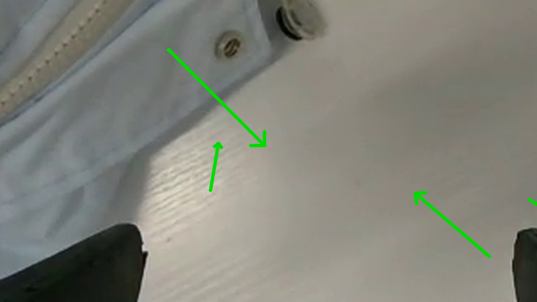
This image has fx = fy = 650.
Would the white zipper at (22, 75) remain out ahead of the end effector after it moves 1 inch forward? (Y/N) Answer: Y
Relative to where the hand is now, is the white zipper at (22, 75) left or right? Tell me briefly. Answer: Hmm, left.
